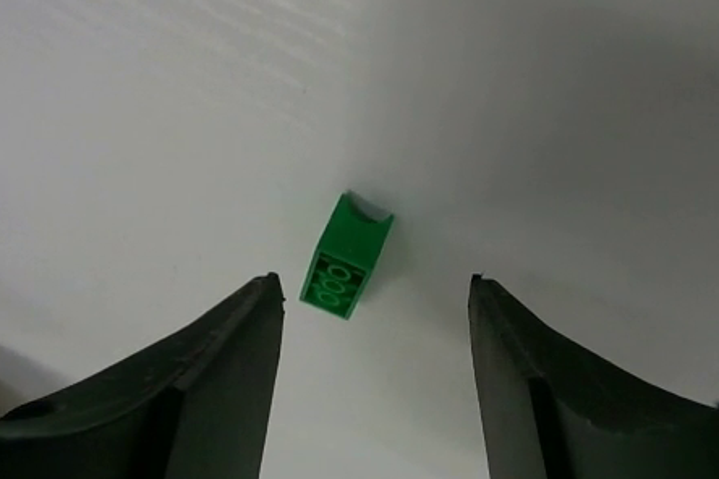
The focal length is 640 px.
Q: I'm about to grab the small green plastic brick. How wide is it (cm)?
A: ~1.6 centimetres
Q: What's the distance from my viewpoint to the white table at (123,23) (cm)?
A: ~15.8 centimetres
